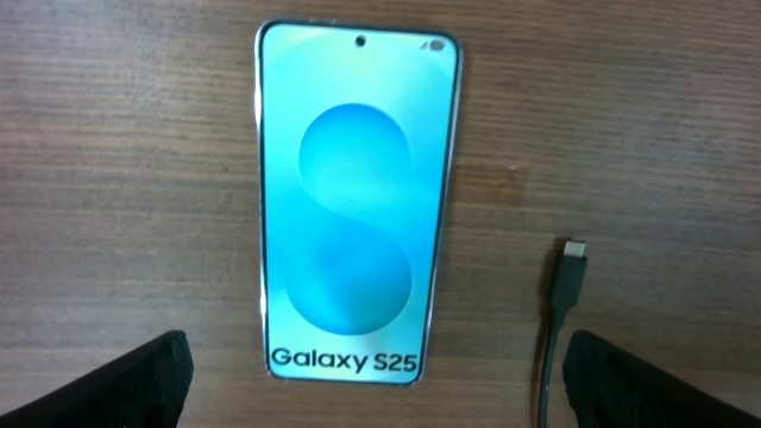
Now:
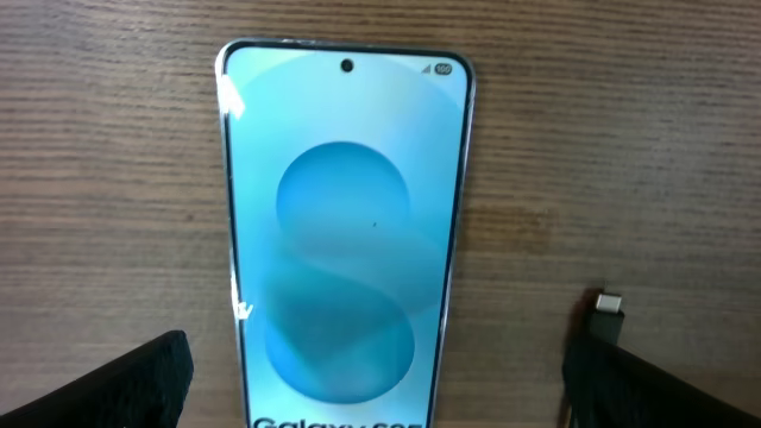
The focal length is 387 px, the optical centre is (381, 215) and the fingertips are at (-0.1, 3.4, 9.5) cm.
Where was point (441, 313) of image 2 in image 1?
[434, 253]
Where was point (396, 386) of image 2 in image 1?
[395, 319]
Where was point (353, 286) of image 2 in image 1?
[361, 229]
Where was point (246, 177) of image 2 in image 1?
[275, 134]
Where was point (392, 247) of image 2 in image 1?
[395, 195]
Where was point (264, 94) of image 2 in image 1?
[293, 64]
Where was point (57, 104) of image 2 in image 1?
[120, 70]
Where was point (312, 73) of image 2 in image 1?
[331, 47]
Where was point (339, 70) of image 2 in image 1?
[354, 45]
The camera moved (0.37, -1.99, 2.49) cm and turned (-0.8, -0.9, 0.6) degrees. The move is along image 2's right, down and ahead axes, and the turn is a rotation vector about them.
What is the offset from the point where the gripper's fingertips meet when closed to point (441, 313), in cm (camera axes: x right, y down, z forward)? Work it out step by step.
Same point in image 1: (434, 253)
Lens distortion: small
Without the rotation = (434, 253) rotated by (0.8, 0.9, -0.6) degrees = (441, 247)
Disparity in y = 247 - 313 = -66 px
Pixels from centre = 247 - 215 = 32 px
Depth = (focal length * move down - pixels from centre * move ahead) / disparity = (387 * (-1.99) - 32 * 2.49) / (-66) = (-770.13 - 79.68) / (-66) = -849.81 / (-66) = 12.9 cm
Right of the camera = (x - centre x) * depth / focal length = (441 - 381) * 12.9 / 387 = 2.0 cm
Down from the camera = (y - centre y) * depth / focal length = (313 - 215) * 12.9 / 387 = 3.3 cm
Offset = (right, down, depth) - fingertips = (2.0, 3.3, 12.9) - (-0.1, 3.4, 9.5) = (2.1, -0.1, 3.4) cm
Between the fingers? no
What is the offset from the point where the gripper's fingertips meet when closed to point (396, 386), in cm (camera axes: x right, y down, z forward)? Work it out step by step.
Same point in image 1: (395, 319)
Lens distortion: small
Without the rotation = (395, 319) rotated by (0.8, 0.9, -0.6) degrees = (402, 313)
Disparity in y = 313 - 386 = -73 px
Pixels from centre = 313 - 215 = 98 px
Depth = (focal length * move down - pixels from centre * move ahead) / disparity = (387 * (-1.99) - 98 * 2.49) / (-73) = (-770.13 - 244.02) / (-73) = -1014.15 / (-73) = 13.9 cm
Right of the camera = (x - centre x) * depth / focal length = (396 - 381) * 13.9 / 387 = 0.5 cm
Down from the camera = (y - centre y) * depth / focal length = (386 - 215) * 13.9 / 387 = 6.1 cm
Offset = (right, down, depth) - fingertips = (0.5, 6.1, 13.9) - (-0.1, 3.4, 9.5) = (0.6, 2.7, 4.4) cm
Between the fingers? no
